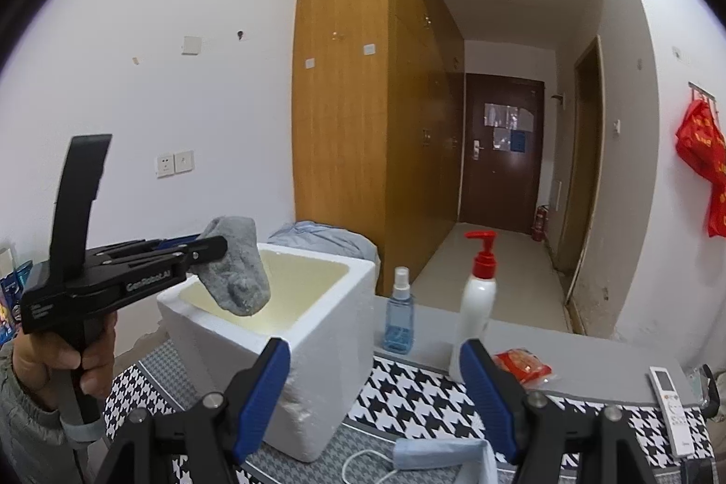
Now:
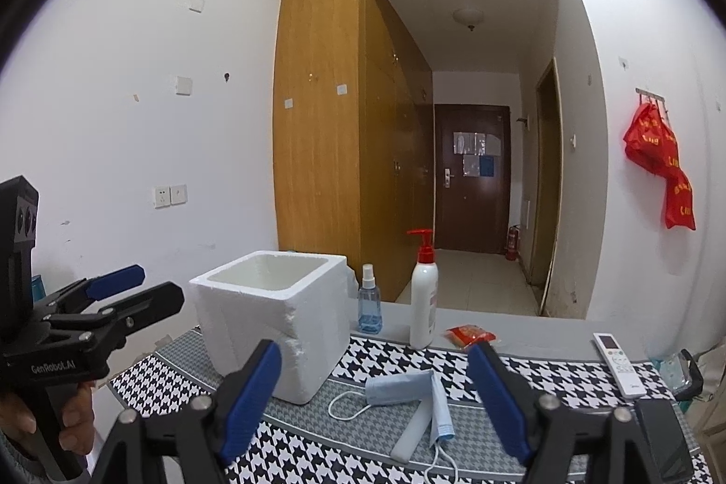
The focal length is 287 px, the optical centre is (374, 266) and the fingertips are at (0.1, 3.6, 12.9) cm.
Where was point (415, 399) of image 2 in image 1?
[455, 464]
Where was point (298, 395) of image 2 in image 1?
[303, 455]
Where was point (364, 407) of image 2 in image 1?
[389, 472]
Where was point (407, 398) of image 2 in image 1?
[445, 464]
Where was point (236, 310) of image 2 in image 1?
[213, 347]
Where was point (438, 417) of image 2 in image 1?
out of view
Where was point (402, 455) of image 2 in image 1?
out of view
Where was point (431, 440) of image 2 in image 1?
out of view
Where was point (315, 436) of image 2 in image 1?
out of view
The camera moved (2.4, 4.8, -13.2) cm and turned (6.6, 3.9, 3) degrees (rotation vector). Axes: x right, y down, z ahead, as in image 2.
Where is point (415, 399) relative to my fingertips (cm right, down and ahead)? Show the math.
In image 1: (455, 464)
Lens distortion: too large to triangulate
Estimated depth: about 34.3 cm
Right of the camera: about 5.4 cm
Down from the camera: about 17.3 cm
From the fingertips = (right, down, depth) - fingertips = (5.4, 17.3, 34.3) - (0.1, 3.6, 12.9) = (5.3, 13.7, 21.4) cm
Between the fingers? no
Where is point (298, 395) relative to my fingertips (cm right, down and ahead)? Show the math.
In image 1: (303, 455)
Lens distortion: too large to triangulate
Estimated depth: about 33.4 cm
Right of the camera: about -9.7 cm
Down from the camera: about 16.6 cm
From the fingertips = (right, down, depth) - fingertips = (-9.7, 16.6, 33.4) - (0.1, 3.6, 12.9) = (-9.8, 13.0, 20.5) cm
Between the fingers? no
